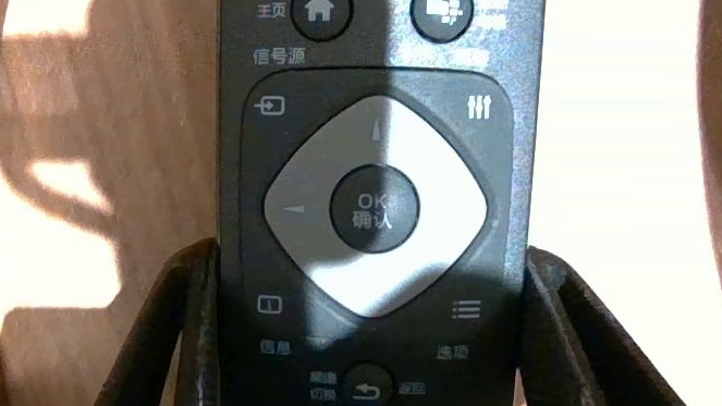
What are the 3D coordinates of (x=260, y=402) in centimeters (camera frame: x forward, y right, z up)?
(9.1, -1.4, -2.7)

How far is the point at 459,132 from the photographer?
0.295 feet

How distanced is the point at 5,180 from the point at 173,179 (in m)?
0.035

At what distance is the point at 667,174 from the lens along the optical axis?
157 millimetres

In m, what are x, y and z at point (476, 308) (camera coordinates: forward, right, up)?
(0.092, 0.015, -0.014)

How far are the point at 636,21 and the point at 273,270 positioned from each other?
10.6 cm

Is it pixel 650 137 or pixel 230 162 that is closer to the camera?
pixel 230 162

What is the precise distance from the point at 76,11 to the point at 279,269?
0.086 m

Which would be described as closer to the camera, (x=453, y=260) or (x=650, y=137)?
(x=453, y=260)

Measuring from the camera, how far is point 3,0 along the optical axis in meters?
0.139

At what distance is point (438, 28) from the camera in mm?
88

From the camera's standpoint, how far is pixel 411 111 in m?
0.089

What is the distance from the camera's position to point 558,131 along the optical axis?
15.7 cm

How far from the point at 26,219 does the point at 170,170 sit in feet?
0.107

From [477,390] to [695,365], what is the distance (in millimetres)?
89

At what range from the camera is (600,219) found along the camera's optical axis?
15.8cm

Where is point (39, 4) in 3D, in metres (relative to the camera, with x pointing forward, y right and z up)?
(0.142, -0.067, 0.041)

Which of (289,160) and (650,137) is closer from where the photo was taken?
(289,160)

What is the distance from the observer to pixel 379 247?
0.090m

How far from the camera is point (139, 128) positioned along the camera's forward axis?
14.5 centimetres
